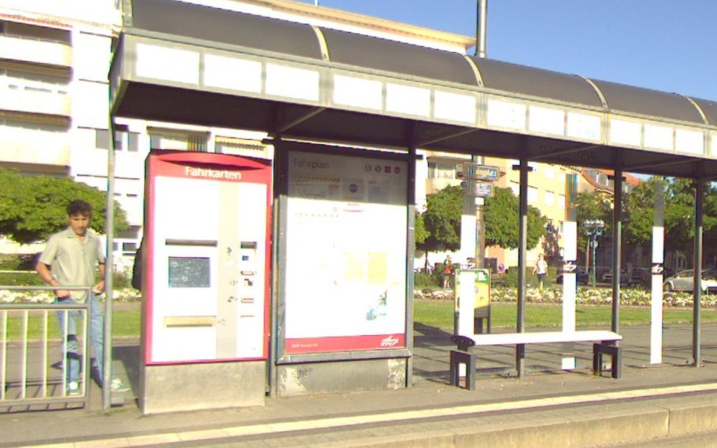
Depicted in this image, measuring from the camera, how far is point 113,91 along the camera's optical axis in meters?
6.13

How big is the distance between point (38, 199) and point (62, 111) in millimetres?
16457

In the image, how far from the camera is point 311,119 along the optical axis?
22.5ft

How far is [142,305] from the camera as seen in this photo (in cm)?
573

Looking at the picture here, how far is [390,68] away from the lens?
568 cm

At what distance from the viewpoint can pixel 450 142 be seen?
24.2ft

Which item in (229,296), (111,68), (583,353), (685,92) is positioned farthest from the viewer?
(583,353)

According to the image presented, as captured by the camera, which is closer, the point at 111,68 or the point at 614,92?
the point at 111,68

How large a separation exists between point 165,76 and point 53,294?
285 cm

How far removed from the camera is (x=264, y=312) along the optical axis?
239 inches

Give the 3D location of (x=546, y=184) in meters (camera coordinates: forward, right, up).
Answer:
(74.32, 19.57, 3.99)

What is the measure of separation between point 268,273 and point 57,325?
161 centimetres

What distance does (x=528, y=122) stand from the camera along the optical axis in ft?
19.9

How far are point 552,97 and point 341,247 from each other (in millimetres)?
2296

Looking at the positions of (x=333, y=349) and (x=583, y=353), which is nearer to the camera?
(x=333, y=349)

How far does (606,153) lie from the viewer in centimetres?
808

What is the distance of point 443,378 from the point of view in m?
7.09

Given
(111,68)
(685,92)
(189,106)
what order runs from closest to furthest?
(111,68), (189,106), (685,92)

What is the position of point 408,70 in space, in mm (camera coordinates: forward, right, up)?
(5762, 401, 1142)

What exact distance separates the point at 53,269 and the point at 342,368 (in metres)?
2.67

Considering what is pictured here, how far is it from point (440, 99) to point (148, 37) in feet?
6.87

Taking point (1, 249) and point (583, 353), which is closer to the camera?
point (583, 353)

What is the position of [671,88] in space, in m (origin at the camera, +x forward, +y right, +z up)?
(7.07, 3.16, 1.34)
